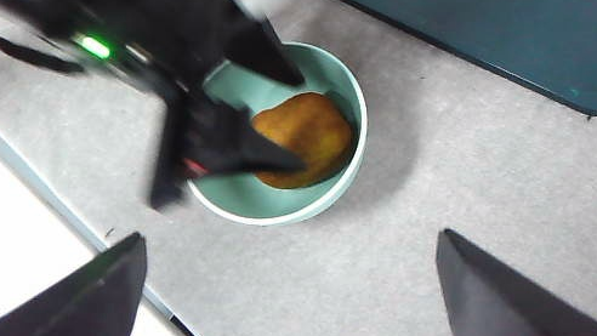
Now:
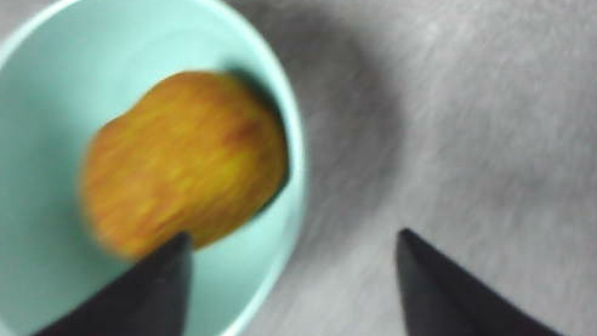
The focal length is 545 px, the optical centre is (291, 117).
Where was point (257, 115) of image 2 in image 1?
[343, 122]
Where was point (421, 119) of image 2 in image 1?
[428, 149]
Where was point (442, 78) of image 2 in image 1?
[443, 130]
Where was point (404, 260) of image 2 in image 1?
on the gripper
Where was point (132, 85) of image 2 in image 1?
[273, 98]
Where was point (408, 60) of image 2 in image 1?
[427, 117]
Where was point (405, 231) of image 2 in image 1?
on the gripper
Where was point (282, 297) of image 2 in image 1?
[329, 228]
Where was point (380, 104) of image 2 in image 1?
[407, 137]
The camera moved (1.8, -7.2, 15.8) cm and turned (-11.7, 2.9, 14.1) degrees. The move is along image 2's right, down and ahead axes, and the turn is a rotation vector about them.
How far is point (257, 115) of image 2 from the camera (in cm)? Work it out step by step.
Same point in image 1: (343, 122)
Lens distortion: small
With the camera's turn undone = (343, 122) rotated by (11.7, -2.9, -14.1) degrees = (302, 1)
Parallax in y = 1 - 115 = -114 px
Pixels from centre = 1 - 117 = -116 px
Depth = (focal length * move down - pixels from centre * move ahead) / parallax = (545 * (-7.2) - (-116) * 15.8) / (-114) = (-3924 - (-1832.8)) / (-114) = -2091.2 / (-114) = 18.3 cm
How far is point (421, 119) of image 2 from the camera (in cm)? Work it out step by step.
Same point in image 1: (428, 149)
Lens distortion: small
With the camera's turn undone = (428, 149) rotated by (11.7, -2.9, -14.1) degrees = (391, 7)
Parallax in y = 7 - 119 = -112 px
Pixels from centre = 7 - 117 = -110 px
Depth = (focal length * move down - pixels from centre * move ahead) / parallax = (545 * (-7.2) - (-110) * 15.8) / (-112) = (-3924 - (-1738)) / (-112) = -2186 / (-112) = 19.5 cm
